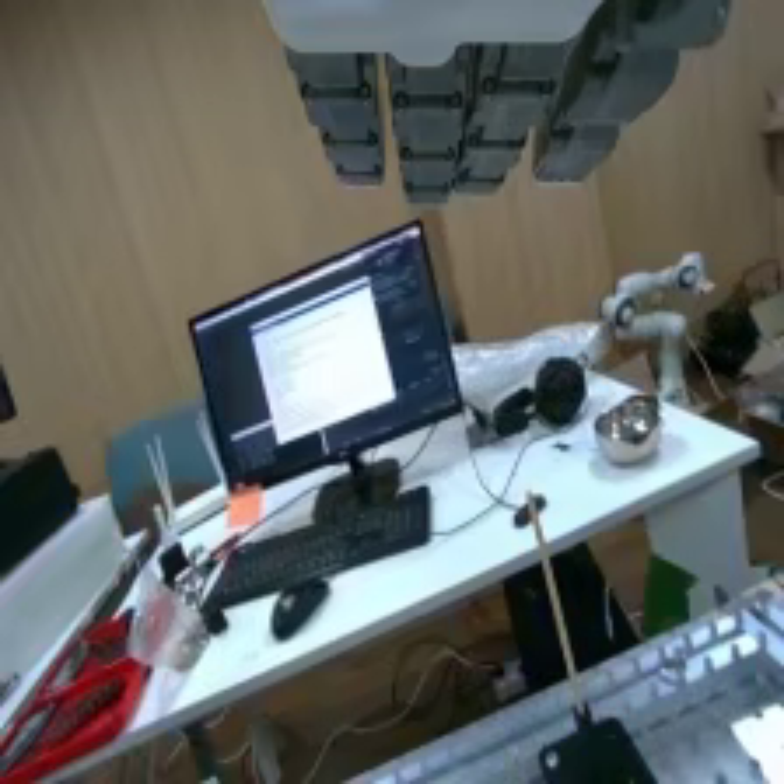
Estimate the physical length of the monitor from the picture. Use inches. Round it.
Approximately 21 inches.
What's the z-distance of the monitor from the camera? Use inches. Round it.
Approximately 41 inches.
